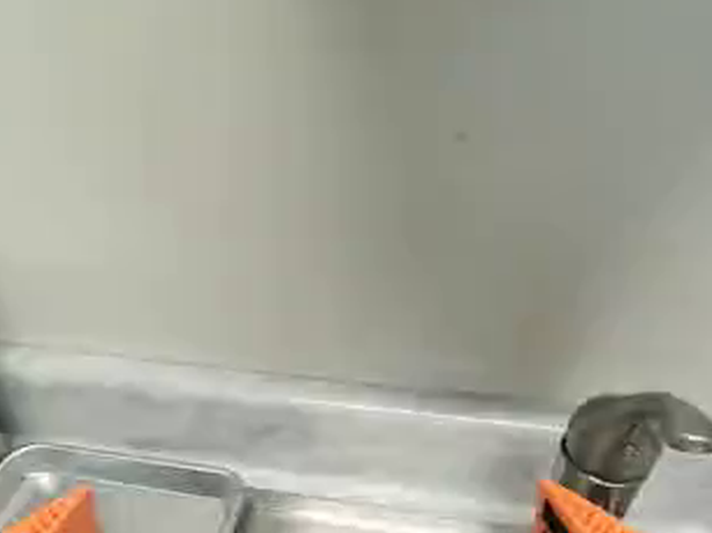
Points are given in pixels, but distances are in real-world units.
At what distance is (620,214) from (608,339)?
9.6 cm

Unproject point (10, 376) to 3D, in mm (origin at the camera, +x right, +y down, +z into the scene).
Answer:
(-318, 100, 480)

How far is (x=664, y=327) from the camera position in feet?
1.29

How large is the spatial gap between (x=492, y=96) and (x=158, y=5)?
19.2cm

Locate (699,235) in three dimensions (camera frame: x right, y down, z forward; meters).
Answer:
(0.204, -0.016, 0.357)

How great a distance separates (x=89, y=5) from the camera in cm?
33.9

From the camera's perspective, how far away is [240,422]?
0.47 metres

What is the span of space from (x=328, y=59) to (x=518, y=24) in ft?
0.33

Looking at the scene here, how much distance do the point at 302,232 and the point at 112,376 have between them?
228 millimetres

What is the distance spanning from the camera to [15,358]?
1.594 feet

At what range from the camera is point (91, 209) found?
16.05 inches

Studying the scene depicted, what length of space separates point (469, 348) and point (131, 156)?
0.906ft

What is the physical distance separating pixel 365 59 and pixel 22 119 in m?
0.23

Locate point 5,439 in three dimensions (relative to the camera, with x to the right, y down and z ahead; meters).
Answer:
(-0.346, 0.168, 0.502)

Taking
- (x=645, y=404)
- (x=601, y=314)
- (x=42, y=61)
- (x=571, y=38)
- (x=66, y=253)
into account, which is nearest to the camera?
(x=645, y=404)

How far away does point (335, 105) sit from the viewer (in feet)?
1.14

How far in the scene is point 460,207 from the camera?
0.37 m

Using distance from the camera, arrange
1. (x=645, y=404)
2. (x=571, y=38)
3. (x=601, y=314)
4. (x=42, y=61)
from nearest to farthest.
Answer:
(x=645, y=404), (x=571, y=38), (x=42, y=61), (x=601, y=314)

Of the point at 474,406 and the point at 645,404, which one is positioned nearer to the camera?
the point at 645,404

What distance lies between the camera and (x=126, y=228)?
1.351ft

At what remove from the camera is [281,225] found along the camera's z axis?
0.39m

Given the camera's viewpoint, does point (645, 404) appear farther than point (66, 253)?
No

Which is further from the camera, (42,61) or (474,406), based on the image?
(474,406)
